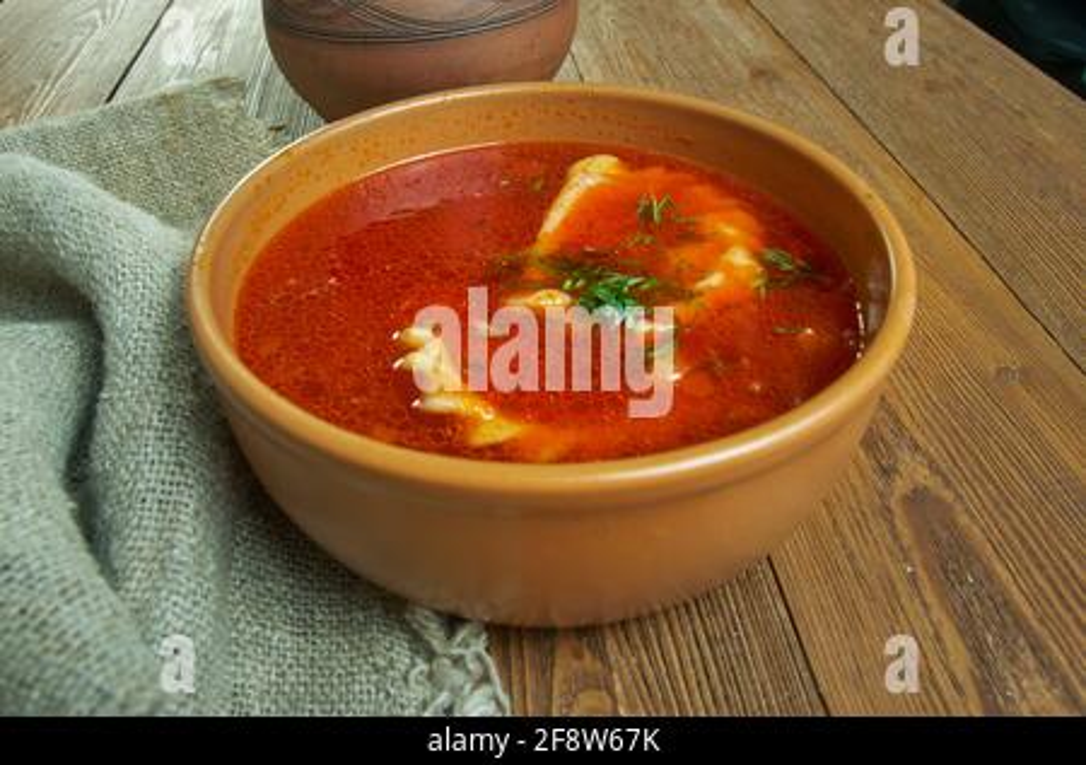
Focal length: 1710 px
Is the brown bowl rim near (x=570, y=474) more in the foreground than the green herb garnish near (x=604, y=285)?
yes
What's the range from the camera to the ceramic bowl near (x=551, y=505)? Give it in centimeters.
35.2
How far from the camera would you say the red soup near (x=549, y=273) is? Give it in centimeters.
45.7
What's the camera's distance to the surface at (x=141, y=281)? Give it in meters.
0.448
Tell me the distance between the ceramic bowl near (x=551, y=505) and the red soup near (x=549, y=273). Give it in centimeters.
11.8
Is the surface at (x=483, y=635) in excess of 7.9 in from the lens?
yes
